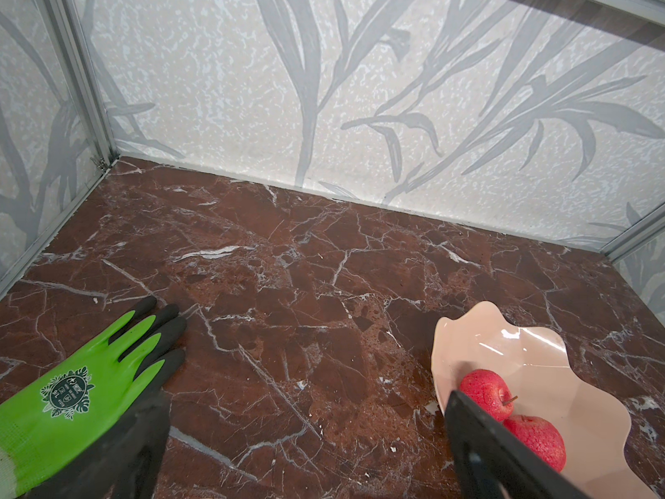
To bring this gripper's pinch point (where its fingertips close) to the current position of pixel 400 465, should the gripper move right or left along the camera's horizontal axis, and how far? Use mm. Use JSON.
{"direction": "right", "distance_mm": 84}

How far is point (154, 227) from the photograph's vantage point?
423 millimetres

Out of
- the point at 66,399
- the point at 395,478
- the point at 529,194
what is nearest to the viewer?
the point at 66,399

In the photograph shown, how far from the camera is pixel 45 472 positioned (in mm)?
221

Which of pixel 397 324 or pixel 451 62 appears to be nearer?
pixel 397 324

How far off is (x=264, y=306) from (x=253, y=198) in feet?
0.731

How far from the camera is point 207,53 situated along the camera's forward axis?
434 millimetres

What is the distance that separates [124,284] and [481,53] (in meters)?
0.629

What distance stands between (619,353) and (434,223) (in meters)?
0.372

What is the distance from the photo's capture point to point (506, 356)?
43.4cm

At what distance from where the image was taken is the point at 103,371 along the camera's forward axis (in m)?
0.270

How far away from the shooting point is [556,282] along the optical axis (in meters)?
0.623

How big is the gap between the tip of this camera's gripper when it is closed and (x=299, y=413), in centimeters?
26.6

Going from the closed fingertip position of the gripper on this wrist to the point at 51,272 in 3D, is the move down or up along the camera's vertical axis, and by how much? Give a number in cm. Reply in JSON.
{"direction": "up", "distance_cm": 2.2}

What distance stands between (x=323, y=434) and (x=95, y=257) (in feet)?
1.233

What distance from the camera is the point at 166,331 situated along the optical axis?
30.7 cm

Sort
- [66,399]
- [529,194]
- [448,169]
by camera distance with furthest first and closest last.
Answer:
1. [529,194]
2. [448,169]
3. [66,399]

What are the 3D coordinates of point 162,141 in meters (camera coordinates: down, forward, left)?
(-0.202, 0.528, 0.341)

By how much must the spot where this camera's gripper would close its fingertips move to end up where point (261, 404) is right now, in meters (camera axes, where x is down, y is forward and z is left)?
(0.118, 0.224, 0.074)

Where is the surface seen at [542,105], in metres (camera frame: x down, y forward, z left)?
(-0.240, 0.538, -0.370)

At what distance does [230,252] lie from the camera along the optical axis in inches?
17.16

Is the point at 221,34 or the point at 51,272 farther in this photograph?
the point at 221,34

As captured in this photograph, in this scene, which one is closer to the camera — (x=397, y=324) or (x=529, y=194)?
(x=397, y=324)

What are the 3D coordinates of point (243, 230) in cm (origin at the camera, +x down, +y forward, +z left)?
(-3.0, 47.1, 15.6)

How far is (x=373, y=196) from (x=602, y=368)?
480 millimetres

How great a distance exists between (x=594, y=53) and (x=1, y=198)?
2.971 feet

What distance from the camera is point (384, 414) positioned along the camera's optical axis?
0.354 metres
